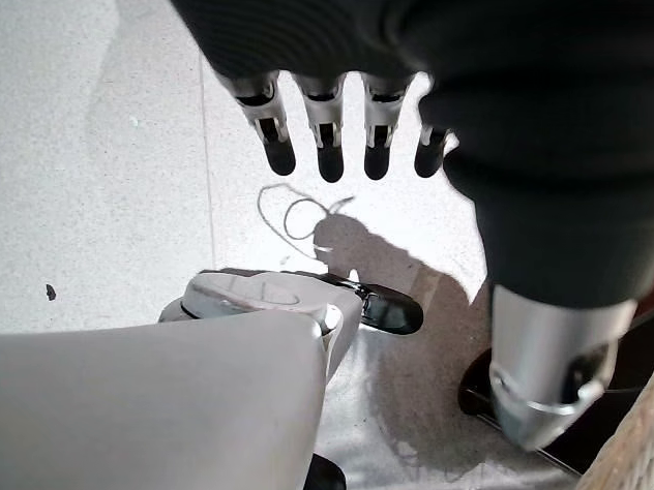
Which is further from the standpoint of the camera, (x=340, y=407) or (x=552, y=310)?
(x=340, y=407)

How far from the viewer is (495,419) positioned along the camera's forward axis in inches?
18.42

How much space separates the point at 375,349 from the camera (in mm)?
517

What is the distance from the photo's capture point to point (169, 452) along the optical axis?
99mm

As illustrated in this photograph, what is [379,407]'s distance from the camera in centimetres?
50.7

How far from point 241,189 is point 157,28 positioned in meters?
0.306

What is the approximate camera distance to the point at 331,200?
546mm

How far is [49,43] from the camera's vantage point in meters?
0.561

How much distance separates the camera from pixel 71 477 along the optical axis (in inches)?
3.14

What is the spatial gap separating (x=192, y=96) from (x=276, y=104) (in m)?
0.498

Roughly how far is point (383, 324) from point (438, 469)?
25.1cm

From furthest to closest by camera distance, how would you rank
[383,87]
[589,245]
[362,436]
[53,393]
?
[362,436]
[383,87]
[53,393]
[589,245]

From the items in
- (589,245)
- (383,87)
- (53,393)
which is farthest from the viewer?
(383,87)

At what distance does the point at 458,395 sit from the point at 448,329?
105mm

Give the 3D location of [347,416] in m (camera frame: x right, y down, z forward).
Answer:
(0.032, 0.275, 0.505)

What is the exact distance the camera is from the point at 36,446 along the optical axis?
3.22 inches

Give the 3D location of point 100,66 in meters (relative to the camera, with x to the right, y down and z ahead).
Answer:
(-0.370, -0.292, 0.557)

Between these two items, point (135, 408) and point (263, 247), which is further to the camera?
point (263, 247)

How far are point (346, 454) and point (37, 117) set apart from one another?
0.736m

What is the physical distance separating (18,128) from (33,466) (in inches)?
26.60

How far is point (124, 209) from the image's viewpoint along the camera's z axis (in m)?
0.531

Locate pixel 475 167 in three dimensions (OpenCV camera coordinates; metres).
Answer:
(0.031, -0.016, 0.068)

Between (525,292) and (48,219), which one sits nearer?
(525,292)
